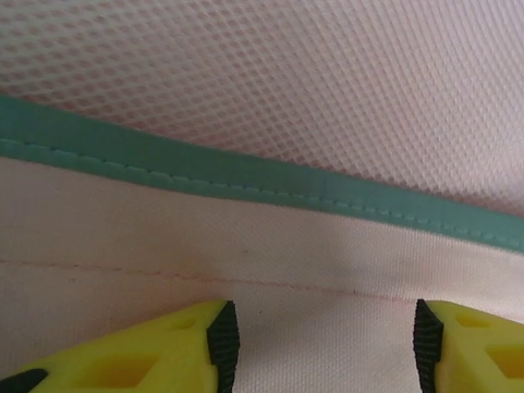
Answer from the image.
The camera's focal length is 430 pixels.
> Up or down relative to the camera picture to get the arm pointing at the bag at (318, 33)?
Up
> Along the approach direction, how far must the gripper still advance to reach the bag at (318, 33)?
2 cm
